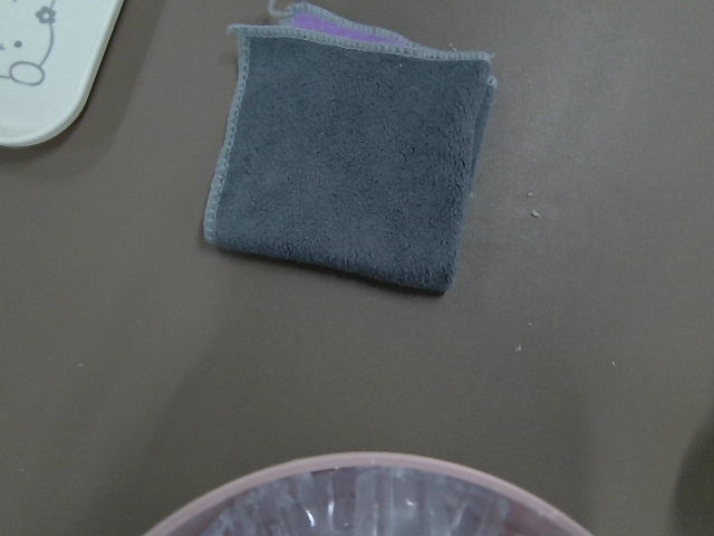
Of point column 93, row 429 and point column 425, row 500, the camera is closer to point column 425, row 500.
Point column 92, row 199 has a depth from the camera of 10.2 inches.
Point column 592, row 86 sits 10.9 inches from the camera.
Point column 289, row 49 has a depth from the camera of 10.3 inches.
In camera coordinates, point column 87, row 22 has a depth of 10.7 inches.
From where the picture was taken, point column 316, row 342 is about 9.9 inches away.
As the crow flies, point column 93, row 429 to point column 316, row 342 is 4.4 inches.
